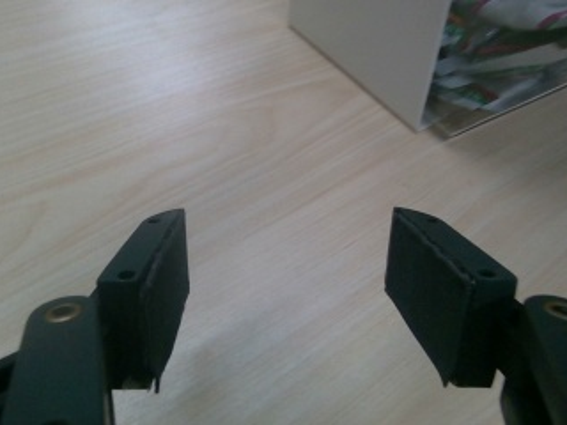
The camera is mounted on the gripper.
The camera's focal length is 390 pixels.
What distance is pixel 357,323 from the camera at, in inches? Approx. 6.0 inches.
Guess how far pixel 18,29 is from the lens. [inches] Approx. 9.1 inches.
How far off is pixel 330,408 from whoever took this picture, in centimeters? Approx. 13.4 centimeters.
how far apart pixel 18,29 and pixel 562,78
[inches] Approx. 12.3 inches.
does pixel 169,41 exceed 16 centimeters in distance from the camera Yep.
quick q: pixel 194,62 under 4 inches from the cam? Nope.
